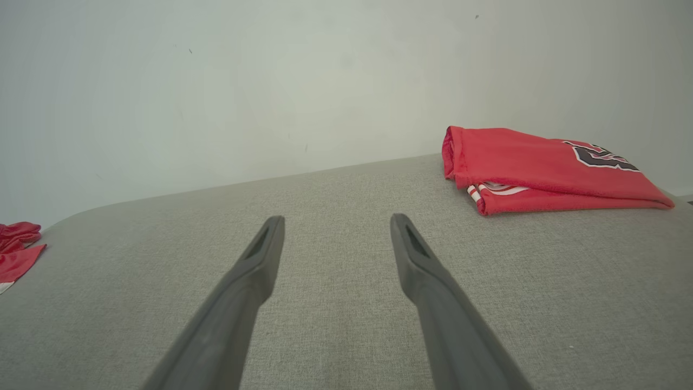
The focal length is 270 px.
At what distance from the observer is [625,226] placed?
0.245m

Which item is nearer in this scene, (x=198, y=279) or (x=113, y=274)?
(x=198, y=279)

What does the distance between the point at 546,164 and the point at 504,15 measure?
14.59 inches

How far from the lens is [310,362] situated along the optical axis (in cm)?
19.2

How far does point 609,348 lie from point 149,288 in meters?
0.403

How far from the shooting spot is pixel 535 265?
0.224 meters

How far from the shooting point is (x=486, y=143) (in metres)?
0.355

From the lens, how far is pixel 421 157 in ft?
1.534

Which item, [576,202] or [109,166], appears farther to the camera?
[109,166]

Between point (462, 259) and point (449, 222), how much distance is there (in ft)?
0.178

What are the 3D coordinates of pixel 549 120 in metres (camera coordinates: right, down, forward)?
(0.445, -0.210, 0.571)

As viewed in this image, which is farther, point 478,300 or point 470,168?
point 470,168

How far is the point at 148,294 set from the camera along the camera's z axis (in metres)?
0.270

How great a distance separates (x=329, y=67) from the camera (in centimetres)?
54.5

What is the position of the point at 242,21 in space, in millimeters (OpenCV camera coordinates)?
(-208, -383, 510)

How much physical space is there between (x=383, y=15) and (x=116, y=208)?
0.646 m

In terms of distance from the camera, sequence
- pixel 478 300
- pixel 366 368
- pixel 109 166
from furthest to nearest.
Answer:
pixel 109 166 → pixel 478 300 → pixel 366 368

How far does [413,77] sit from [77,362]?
0.654 metres

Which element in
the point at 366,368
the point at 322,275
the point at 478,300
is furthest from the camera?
the point at 322,275

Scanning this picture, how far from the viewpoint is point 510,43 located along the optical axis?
1.655ft

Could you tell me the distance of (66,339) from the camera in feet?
0.793

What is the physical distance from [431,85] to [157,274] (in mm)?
580

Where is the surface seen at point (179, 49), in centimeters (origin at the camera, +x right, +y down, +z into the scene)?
(-35.5, -35.0, 53.9)
